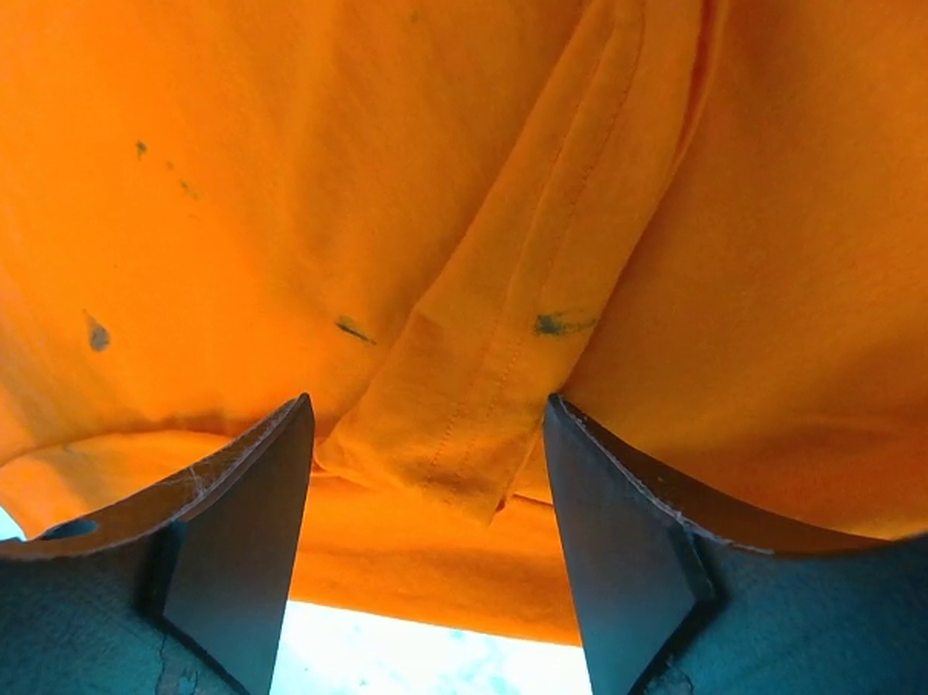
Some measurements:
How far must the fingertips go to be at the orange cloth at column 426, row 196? Around 5.2 centimetres
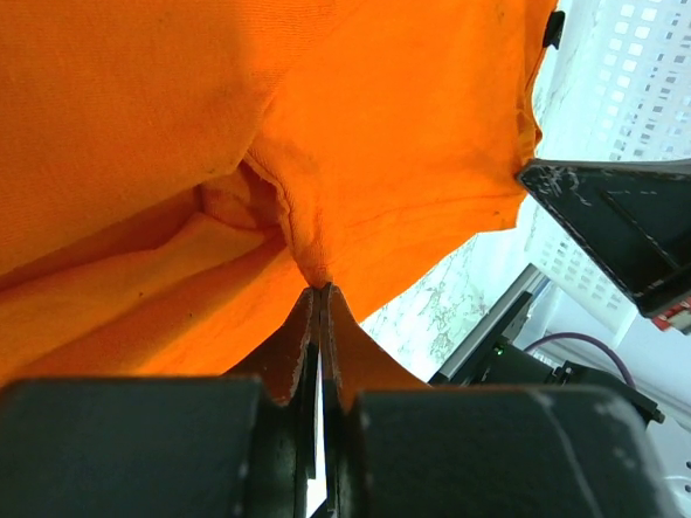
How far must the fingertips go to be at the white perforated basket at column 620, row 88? Around 29.7 centimetres
